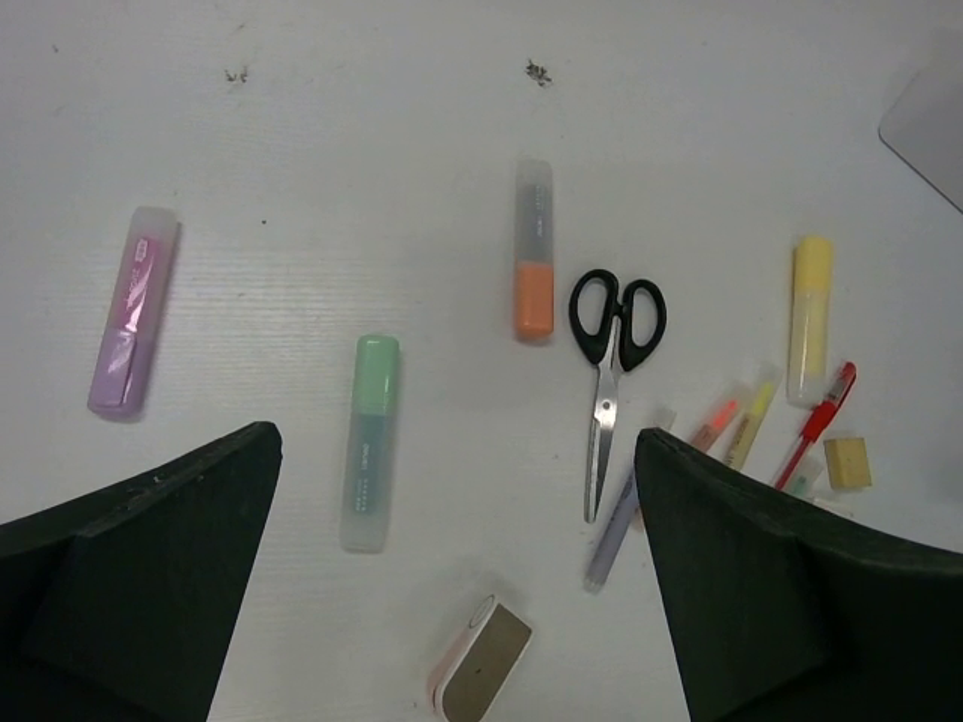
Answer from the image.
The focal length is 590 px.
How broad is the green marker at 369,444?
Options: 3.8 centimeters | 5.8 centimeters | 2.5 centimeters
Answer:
2.5 centimeters
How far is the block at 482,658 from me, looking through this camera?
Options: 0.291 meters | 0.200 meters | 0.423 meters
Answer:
0.291 meters
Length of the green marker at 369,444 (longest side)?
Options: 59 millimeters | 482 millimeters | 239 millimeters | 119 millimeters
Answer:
119 millimeters
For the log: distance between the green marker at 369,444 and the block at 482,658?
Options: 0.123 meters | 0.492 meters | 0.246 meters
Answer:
0.123 meters
